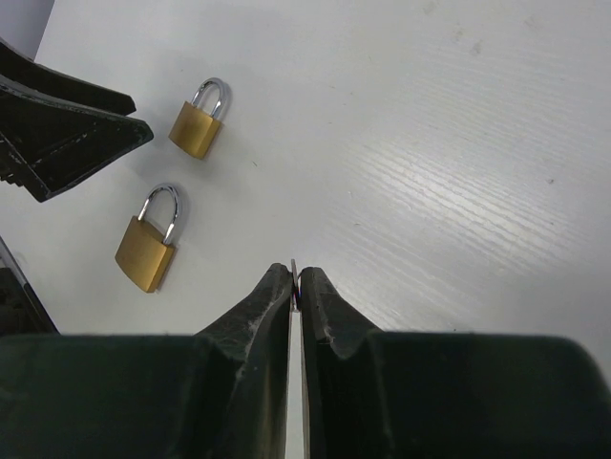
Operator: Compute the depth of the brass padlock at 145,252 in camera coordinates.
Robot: It's 359 millimetres away.
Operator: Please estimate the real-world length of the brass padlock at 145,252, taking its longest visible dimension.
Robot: Around 100 millimetres long.
